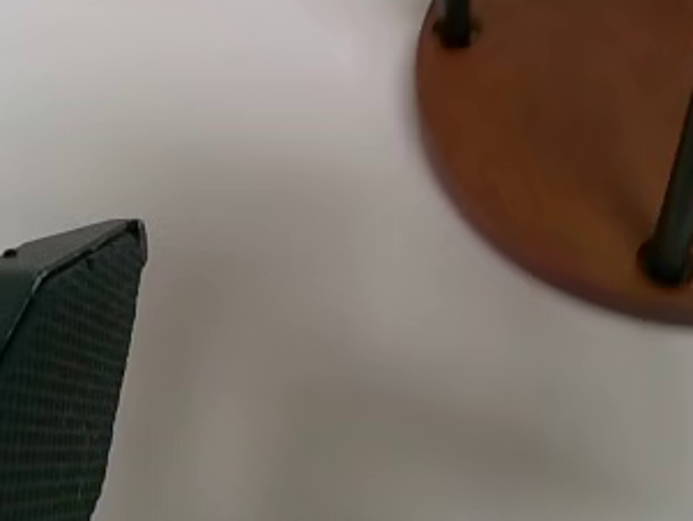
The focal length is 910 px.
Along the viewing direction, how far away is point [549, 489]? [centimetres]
The depth is 14.4 centimetres.
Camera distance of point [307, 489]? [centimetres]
It's about 14.6 centimetres away.
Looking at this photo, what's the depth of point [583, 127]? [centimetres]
The camera is 17.0 centimetres from point [583, 127].
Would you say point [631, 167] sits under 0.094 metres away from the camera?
no
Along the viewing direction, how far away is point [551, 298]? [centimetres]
It's 16.3 centimetres away.
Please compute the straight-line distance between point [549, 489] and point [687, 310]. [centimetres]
Approximately 3.7 centimetres.
